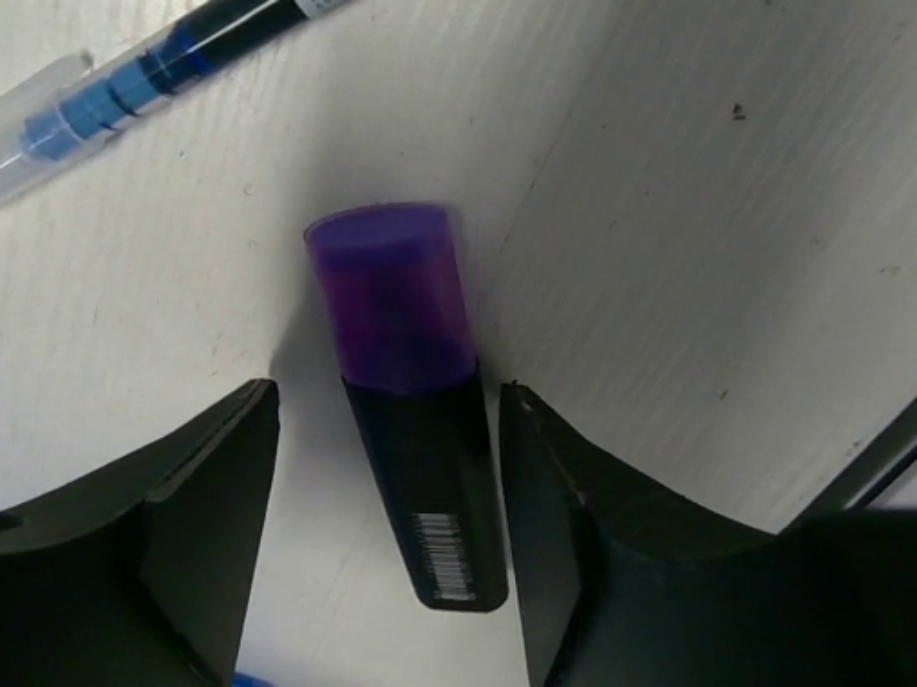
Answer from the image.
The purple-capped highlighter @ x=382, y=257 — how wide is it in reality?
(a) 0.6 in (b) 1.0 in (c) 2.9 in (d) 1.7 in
b
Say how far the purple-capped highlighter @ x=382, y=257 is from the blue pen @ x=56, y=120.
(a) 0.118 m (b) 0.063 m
b
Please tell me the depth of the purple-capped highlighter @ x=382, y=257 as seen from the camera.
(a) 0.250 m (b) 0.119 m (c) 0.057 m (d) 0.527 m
b
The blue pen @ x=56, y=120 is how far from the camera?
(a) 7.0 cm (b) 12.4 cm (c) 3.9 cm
b
